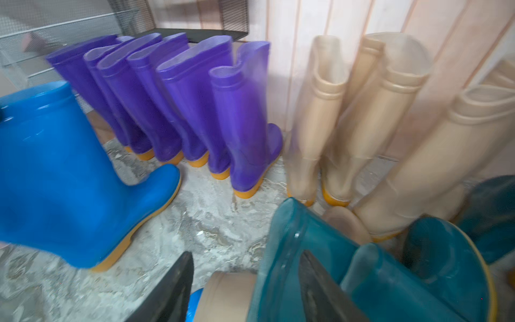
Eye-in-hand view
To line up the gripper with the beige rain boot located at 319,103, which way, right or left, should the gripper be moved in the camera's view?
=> right
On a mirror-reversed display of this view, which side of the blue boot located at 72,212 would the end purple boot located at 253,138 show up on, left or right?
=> left
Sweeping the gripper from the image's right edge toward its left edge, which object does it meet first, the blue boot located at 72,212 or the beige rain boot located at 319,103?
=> the beige rain boot
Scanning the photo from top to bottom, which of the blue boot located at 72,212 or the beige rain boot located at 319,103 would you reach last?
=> the blue boot
